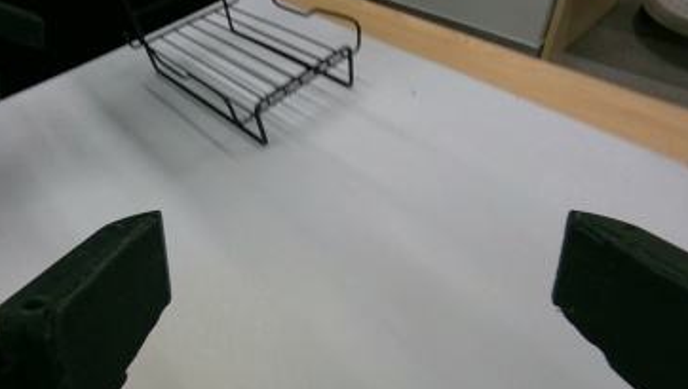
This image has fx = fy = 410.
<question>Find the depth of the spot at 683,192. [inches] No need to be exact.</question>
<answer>Roughly 11 in.</answer>
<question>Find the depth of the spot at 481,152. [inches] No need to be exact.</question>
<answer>That's 13 in.</answer>
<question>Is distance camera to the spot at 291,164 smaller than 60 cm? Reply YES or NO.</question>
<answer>YES</answer>
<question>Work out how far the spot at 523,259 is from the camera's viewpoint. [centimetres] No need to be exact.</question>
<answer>About 26 cm.</answer>
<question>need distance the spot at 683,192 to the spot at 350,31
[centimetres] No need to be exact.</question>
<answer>I'd say 34 cm.</answer>
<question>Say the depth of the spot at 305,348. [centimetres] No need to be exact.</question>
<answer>The depth is 23 cm.</answer>
